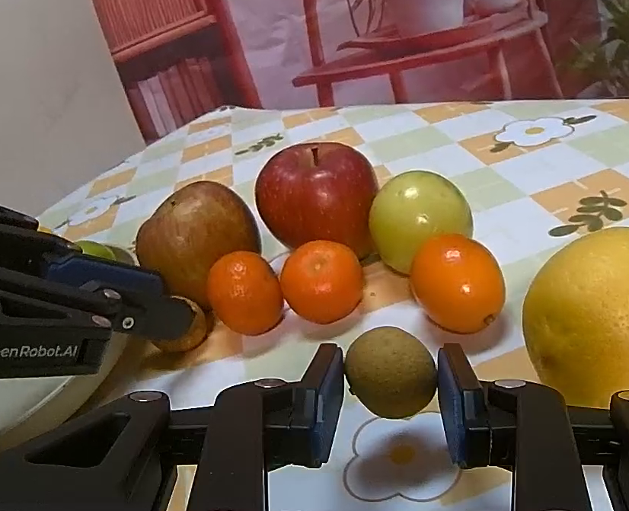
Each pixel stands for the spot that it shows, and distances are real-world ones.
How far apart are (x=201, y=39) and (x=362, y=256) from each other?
745 mm

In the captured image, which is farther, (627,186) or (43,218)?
(43,218)

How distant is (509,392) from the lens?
0.104m

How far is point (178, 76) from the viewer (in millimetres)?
930

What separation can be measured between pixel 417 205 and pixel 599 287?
11.7 cm

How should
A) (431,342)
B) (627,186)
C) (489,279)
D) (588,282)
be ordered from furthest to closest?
(627,186) → (431,342) → (489,279) → (588,282)

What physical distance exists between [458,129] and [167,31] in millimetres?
646

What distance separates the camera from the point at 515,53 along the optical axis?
37.99 inches

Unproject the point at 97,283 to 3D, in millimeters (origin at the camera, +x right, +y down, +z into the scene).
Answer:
(-97, 13, 241)

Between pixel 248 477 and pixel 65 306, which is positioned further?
pixel 65 306

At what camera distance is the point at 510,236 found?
0.933ft

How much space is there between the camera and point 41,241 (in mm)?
237

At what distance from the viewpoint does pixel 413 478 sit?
0.177m

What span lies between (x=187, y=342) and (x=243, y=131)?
1.305 ft

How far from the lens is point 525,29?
0.944 metres

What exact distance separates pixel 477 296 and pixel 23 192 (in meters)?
1.387

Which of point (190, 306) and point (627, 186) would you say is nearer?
point (190, 306)

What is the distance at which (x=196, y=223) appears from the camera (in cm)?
28.4

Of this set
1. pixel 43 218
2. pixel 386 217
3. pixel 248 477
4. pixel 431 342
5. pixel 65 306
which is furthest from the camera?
pixel 43 218

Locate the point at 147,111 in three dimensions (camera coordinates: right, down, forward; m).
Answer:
(-0.299, -0.248, 0.953)

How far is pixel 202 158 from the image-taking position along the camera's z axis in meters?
0.579

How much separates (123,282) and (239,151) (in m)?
0.328

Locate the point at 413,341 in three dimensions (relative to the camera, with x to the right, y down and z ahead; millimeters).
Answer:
(27, 23, 152)
